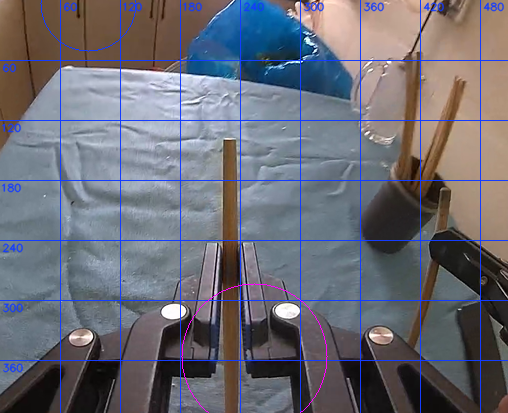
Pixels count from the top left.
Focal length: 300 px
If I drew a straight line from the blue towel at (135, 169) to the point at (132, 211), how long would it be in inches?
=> 2.5 inches.
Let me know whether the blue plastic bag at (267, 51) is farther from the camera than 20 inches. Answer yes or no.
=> Yes.
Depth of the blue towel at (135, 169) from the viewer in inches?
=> 13.5 inches.
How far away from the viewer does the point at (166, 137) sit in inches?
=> 15.6 inches.
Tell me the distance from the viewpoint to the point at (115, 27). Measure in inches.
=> 44.9 inches.
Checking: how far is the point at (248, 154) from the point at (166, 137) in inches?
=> 4.6 inches.
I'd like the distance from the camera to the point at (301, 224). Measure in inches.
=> 14.0 inches.
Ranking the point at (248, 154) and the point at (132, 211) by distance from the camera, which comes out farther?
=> The point at (248, 154).
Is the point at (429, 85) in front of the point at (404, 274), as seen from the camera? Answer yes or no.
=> No.
